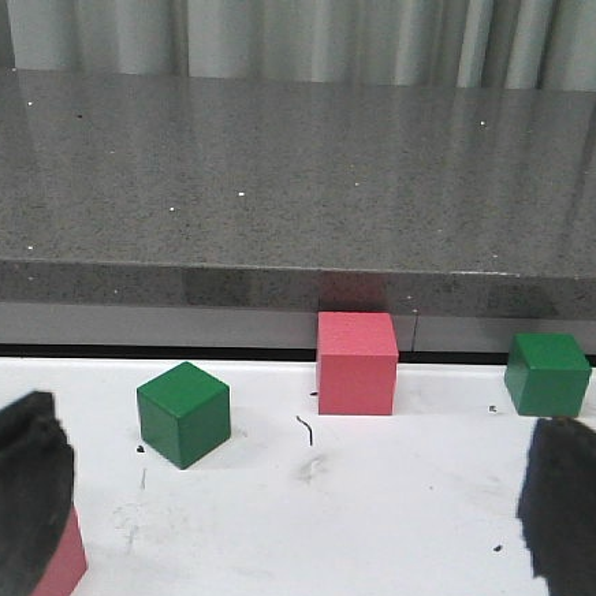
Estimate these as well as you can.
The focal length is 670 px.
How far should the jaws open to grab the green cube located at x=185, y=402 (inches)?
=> 2.9
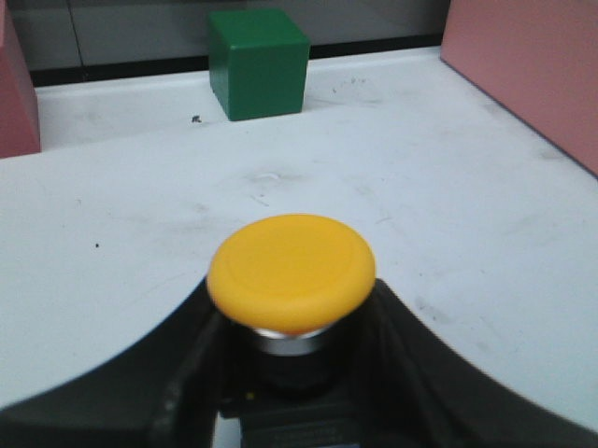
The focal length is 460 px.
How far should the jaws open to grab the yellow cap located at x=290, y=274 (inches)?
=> 1.5
